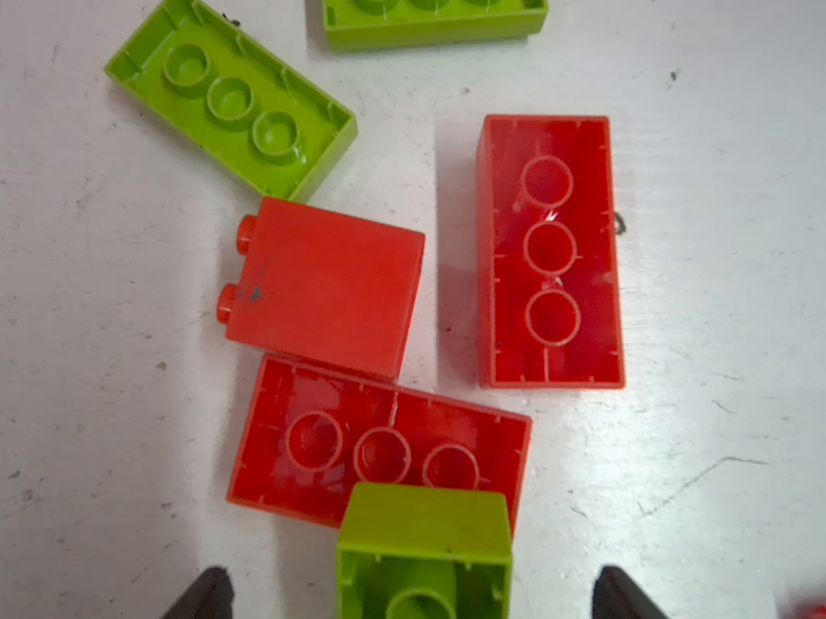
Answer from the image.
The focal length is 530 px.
- To reach the red rectangular plastic brick at (547,274) from the image centre, should the gripper move towards or away from the image's right edge?
- towards
- Turn the photo upside down with a half-turn. Is the red rectangular plastic brick at (547,274) then to the left or right of the lime green lego at (258,116)?
- left
- Sweeping your gaze down the frame from its upper edge, which would you notice first, the lime green lego at (258,116) or the red rectangular plastic brick at (547,274)?
- the lime green lego
- If the lime green lego at (258,116) gets towed away from the middle of the image, which side goes last, right or left?
- right
